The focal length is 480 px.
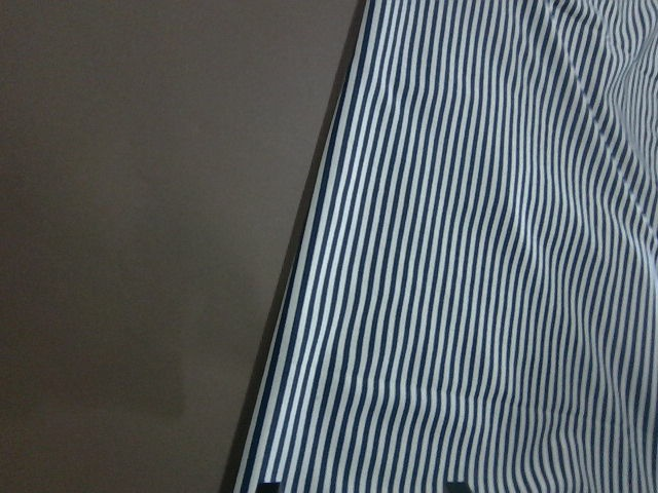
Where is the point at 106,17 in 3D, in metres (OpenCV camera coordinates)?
(-0.095, -0.099, 0.203)

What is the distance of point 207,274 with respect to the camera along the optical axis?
207 mm

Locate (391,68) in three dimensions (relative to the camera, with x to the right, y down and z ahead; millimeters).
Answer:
(33, -98, 259)

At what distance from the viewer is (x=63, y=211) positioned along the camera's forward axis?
19.0 centimetres

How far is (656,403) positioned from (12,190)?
38.4 centimetres

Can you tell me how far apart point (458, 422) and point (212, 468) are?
5.03 inches

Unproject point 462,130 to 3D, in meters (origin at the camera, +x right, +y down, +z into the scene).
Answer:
(0.077, -0.069, 0.277)

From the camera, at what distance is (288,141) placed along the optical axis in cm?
23.1

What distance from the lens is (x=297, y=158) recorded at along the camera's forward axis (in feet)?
0.76

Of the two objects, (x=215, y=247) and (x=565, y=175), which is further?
(x=565, y=175)

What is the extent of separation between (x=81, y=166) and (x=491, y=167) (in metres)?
0.22

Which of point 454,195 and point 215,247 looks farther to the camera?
point 454,195

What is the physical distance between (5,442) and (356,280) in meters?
0.16

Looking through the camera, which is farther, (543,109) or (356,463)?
(543,109)

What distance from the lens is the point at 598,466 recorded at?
0.29m

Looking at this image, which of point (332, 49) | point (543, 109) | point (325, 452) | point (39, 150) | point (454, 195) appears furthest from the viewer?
point (543, 109)

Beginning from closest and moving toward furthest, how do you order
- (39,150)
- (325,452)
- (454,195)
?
(39,150) → (325,452) → (454,195)

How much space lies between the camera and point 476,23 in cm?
29.3

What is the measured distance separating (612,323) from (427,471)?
16.7 centimetres

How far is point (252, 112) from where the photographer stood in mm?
226

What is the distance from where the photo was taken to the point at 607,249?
31.8cm

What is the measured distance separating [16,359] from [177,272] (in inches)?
2.59

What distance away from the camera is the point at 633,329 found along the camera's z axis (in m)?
0.32
